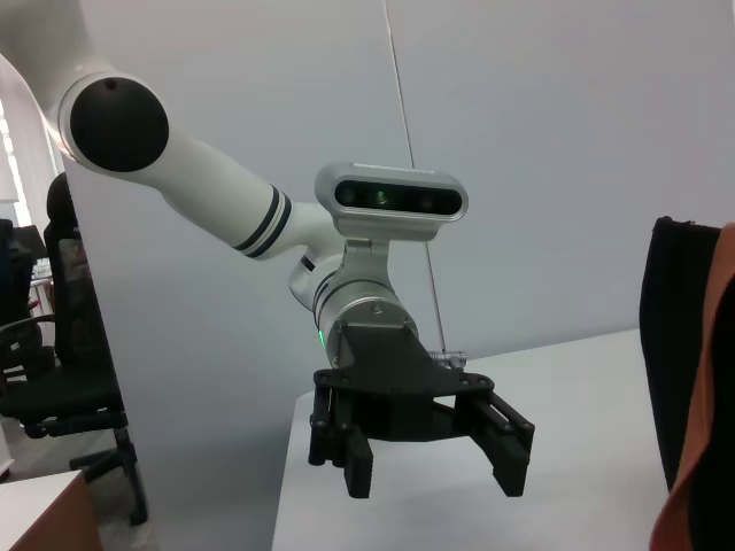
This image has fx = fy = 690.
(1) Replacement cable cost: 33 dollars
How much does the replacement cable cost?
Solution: The replacement cable costs 33 dollars.
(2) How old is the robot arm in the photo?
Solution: I can't tell the robot arm's age from the photo.
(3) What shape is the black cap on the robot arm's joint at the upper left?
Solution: Round, like a disc
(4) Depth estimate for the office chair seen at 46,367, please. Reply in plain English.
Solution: 2.7 meters or so.
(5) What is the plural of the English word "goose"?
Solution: The plural of "goose" is "geese".
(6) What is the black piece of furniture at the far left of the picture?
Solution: It is an office chair.
